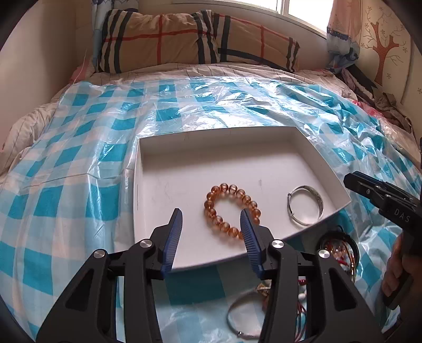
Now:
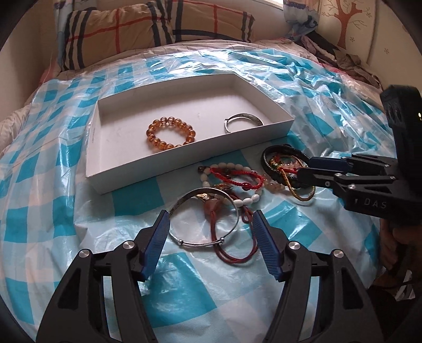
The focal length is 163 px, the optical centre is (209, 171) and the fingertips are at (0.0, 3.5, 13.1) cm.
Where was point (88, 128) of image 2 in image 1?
[127, 175]
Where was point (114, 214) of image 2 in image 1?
[170, 303]
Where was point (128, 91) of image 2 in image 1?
[178, 132]
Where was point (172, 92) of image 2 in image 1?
[229, 143]
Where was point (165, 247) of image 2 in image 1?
[222, 335]
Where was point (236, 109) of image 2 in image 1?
[297, 176]
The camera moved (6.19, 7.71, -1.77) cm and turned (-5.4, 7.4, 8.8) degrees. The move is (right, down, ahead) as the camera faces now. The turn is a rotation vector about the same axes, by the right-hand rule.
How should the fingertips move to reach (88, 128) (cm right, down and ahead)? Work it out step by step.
Match in image 1: (127, 175)
Lens distortion: too large to triangulate
Depth ≈ 21.3 cm
Right of the camera ≈ -20.7 cm
Down from the camera ≈ -7.4 cm
From the fingertips = (right, down, depth) - fingertips = (-20.7, -7.4, 21.3) - (0.0, 3.5, 13.1) = (-20.7, -10.9, 8.2) cm
Would the fingertips close on that exact spot? no
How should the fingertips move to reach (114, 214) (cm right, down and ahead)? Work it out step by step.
Match in image 1: (170, 303)
Lens distortion: too large to triangulate
Depth ≈ 14.2 cm
Right of the camera ≈ -9.7 cm
Down from the camera ≈ 4.4 cm
From the fingertips = (right, down, depth) - fingertips = (-9.7, 4.4, 14.2) - (0.0, 3.5, 13.1) = (-9.7, 0.9, 1.1) cm
Would the fingertips close on that exact spot? no
